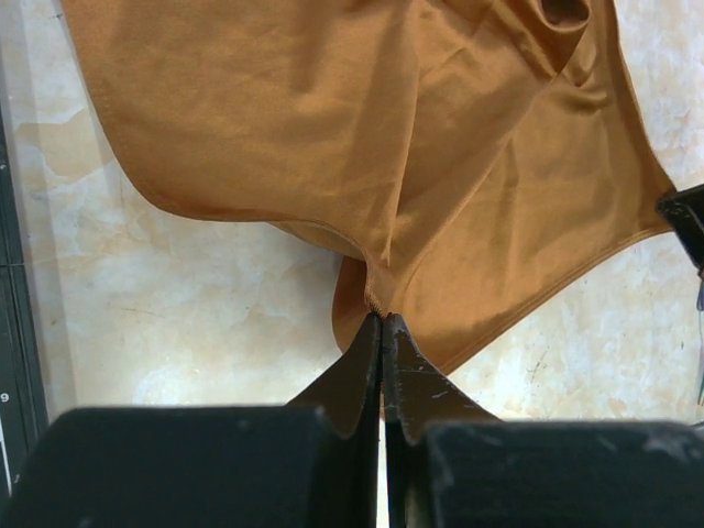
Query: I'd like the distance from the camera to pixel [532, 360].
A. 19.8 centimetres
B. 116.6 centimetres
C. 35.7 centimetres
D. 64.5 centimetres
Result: C.
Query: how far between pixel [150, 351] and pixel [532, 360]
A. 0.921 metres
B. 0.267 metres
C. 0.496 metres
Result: B.
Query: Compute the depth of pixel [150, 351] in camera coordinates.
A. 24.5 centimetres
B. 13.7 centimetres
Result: A.
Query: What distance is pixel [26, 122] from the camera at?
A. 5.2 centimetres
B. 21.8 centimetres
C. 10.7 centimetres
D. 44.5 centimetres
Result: B.
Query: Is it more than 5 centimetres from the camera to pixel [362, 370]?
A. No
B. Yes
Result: B.
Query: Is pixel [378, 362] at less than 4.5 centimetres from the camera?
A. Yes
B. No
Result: B.
